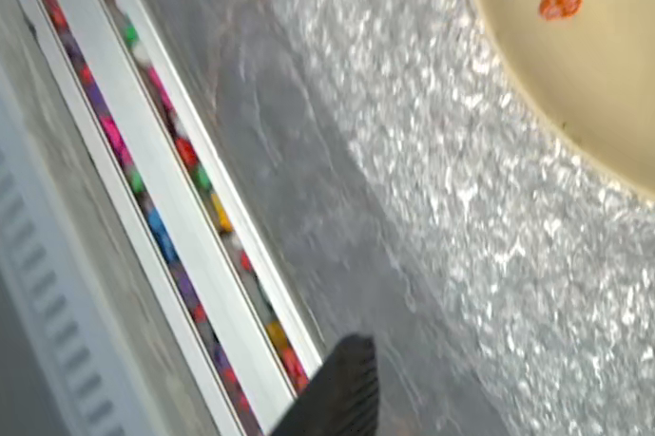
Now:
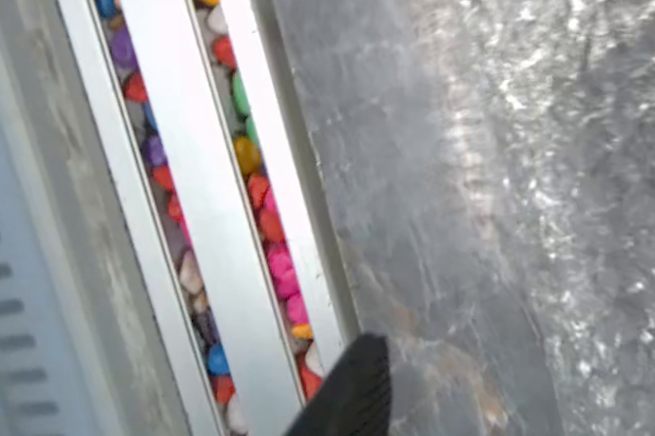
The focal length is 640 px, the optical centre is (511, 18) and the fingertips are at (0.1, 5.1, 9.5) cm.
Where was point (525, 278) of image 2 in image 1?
[472, 363]
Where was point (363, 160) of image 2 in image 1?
[341, 306]
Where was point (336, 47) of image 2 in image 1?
[302, 228]
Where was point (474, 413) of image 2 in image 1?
out of view
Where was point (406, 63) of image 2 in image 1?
[347, 222]
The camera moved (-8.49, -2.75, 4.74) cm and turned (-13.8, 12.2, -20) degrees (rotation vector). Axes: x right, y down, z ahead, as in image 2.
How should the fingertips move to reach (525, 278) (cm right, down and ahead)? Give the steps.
Same point in image 1: (472, 363)
Lens distortion: small
Without the rotation = (472, 363) rotated by (13.8, -12.2, 20) degrees = (256, 144)
Parallax in x = 256 - 525 = -269 px
Pixels from centre = 256 - 511 = -255 px
Depth = (focal length × move right - pixels from centre × move ahead) / parallax = (640 × (-8.49) - (-255) × 4.74) / (-269) = (-5433.6 - (-1208.7)) / (-269) = -4224.9 / (-269) = 15.7 cm
Right of the camera ≈ 0.3 cm
Down from the camera ≈ 5.9 cm
Offset = (right, down, depth) - fingertips = (0.3, 5.9, 15.7) - (0.1, 5.1, 9.5) = (0.2, 0.8, 6.2) cm
Between the fingers? no
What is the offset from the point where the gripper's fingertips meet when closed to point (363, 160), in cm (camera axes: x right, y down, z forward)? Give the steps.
Same point in image 1: (341, 306)
Lens distortion: small
Without the rotation = (341, 306) rotated by (13.8, -12.2, 20) degrees = (136, 57)
Parallax in x = 136 - 363 = -227 px
Pixels from centre = 136 - 511 = -375 px
Depth = (focal length × move right - pixels from centre × move ahead) / parallax = (640 × (-8.49) - (-375) × 4.74) / (-227) = (-5433.6 - (-1777.5)) / (-227) = -3656.1 / (-227) = 16.1 cm
Right of the camera ≈ -3.7 cm
Down from the camera ≈ 3.3 cm
Offset = (right, down, depth) - fingertips = (-3.7, 3.3, 16.1) - (0.1, 5.1, 9.5) = (-3.8, -1.8, 6.6) cm
Between the fingers? no
